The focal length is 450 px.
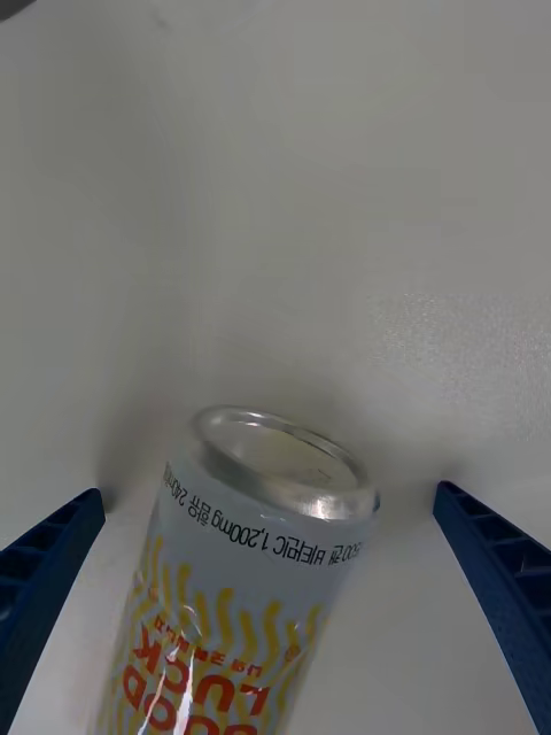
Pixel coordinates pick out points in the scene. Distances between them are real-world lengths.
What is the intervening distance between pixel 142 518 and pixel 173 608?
1.83 inches

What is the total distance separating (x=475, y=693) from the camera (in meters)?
0.139

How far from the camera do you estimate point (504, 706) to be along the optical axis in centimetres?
13.9

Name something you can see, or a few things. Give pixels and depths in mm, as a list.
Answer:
- small drink can (246, 574): 89 mm

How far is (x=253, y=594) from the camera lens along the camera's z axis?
0.294 ft

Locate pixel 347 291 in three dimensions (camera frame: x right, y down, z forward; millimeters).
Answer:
(20, -22, 125)

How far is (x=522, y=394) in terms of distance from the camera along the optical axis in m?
0.127

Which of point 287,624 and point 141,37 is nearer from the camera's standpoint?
point 287,624

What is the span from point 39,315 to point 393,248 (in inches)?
3.98

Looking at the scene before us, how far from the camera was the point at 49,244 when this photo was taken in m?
0.125

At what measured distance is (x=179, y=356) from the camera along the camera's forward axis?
0.129 metres

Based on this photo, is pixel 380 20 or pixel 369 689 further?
pixel 369 689

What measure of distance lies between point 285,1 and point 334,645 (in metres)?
0.182

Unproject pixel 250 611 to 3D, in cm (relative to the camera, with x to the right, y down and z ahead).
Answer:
(-0.5, 4.9, 9.0)

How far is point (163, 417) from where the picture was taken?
13.1 cm

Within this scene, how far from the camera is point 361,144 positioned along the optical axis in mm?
119

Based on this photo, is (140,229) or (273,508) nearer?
(273,508)

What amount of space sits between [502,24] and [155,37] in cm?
8.9
